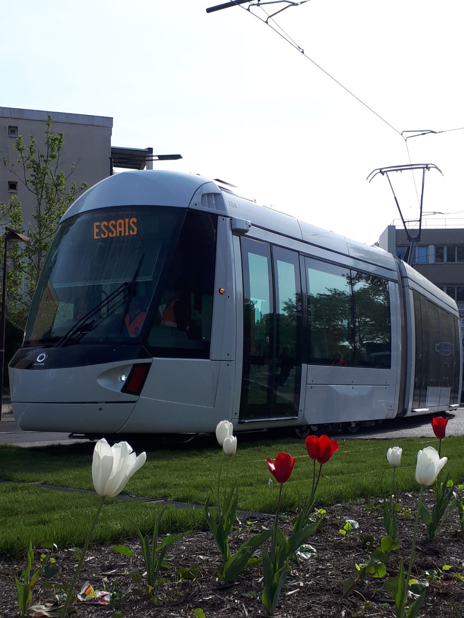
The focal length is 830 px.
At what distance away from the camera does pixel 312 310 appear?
12.8 metres

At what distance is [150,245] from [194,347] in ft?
4.53

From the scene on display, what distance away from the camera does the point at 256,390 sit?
11.4m

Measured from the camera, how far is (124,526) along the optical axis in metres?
4.65

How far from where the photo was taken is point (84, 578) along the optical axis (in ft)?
11.8

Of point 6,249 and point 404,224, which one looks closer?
point 6,249

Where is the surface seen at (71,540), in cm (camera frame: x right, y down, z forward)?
(-84, 121, 425)

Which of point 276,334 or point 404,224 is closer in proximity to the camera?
point 276,334

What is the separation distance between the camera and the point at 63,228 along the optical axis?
11370 millimetres

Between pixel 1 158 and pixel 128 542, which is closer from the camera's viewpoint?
pixel 128 542

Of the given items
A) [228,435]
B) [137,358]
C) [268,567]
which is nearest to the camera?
[268,567]

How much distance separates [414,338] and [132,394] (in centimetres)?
900

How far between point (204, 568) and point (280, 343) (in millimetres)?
8238

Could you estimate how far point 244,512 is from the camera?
18.1ft

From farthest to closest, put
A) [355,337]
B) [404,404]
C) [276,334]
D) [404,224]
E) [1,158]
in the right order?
[1,158] → [404,224] → [404,404] → [355,337] → [276,334]

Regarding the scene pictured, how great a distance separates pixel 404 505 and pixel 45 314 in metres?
6.45

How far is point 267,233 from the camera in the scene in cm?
1199

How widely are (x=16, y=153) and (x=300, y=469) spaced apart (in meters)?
47.4

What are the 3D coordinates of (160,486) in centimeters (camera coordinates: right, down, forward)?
(-61, 150, 694)

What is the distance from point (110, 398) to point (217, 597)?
6.78 metres

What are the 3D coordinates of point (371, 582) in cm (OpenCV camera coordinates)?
(61, 119, 353)

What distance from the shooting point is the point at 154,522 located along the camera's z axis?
480 centimetres

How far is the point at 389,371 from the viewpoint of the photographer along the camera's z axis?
630 inches
